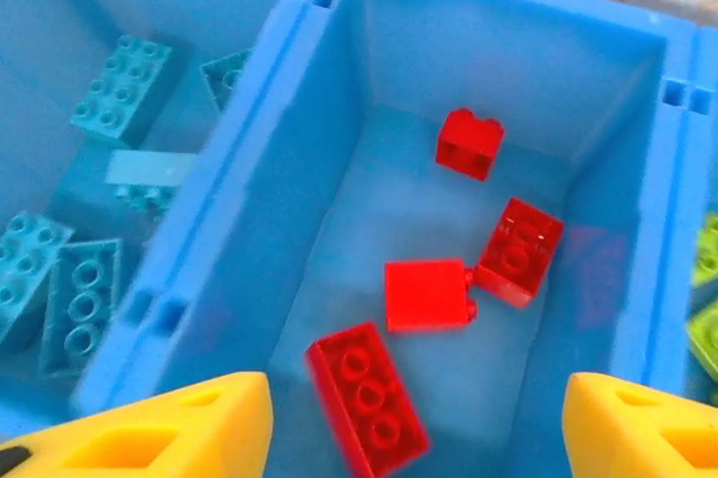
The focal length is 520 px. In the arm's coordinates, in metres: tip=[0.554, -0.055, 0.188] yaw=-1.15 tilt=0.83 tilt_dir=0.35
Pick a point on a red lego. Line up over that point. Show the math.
Red lego: pixel (380, 434)
Going straight down, the gripper lands at: (399, 406)
Offset right in the image ≈ -0.008 m
Offset up in the image ≈ -0.012 m
Image right, in the arm's axes = (cos(yaw), sin(yaw)) = (cos(-1.15), sin(-1.15)) = (0.408, -0.913)
Image up, in the arm's axes = (-sin(yaw), cos(yaw)) = (0.913, 0.408)
Move = offset right × image right + offset up × image up = -0.008 × (0.408, -0.913) + (-0.012) × (0.913, 0.408) = (-0.014, 0.002) m
New position = tip + move = (0.554, -0.055) + (-0.014, 0.002) = (0.540, -0.053) m
Distance to move = √((-0.014)² + 0.002²) = 0.014 m
Lined up already (within 0.02 m)? 0.014 < 0.02, so yes
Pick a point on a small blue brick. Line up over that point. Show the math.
Small blue brick: pixel (121, 106)
Going straight down, the gripper lands at: (399, 406)
Offset right in the image ≈ -0.157 m
Offset up in the image ≈ 0.159 m
Image right, in the arm's axes = (cos(yaw), sin(yaw)) = (cos(-1.15), sin(-1.15)) = (0.408, -0.913)
Image up, in the arm's axes = (-sin(yaw), cos(yaw)) = (0.913, 0.408)
Move = offset right × image right + offset up × image up = -0.157 × (0.408, -0.913) + 0.159 × (0.913, 0.408) = (0.081, 0.208) m
New position = tip + move = (0.554, -0.055) + (0.081, 0.208) = (0.635, 0.153) m
Distance to move = √(0.081² + 0.208²) = 0.223 m
Lined up already (within 0.02 m)? 0.223 ≥ 0.02, so no
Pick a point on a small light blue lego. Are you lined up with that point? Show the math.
Small light blue lego: pixel (85, 278)
Going straight down, the gripper lands at: (399, 406)
Offset right in the image ≈ -0.158 m
Offset up in the image ≈ 0.062 m
Image right, in the arm's axes = (cos(yaw), sin(yaw)) = (cos(-1.15), sin(-1.15)) = (0.408, -0.913)
Image up, in the arm's axes = (-sin(yaw), cos(yaw)) = (0.913, 0.408)
Move = offset right × image right + offset up × image up = -0.158 × (0.408, -0.913) + 0.062 × (0.913, 0.408) = (-0.008, 0.170) m
New position = tip + move = (0.554, -0.055) + (-0.008, 0.170) = (0.546, 0.115) m
Distance to move = √((-0.008)² + 0.170²) = 0.170 m
Lined up (within 0.02 m)? 0.170 ≥ 0.02, so no
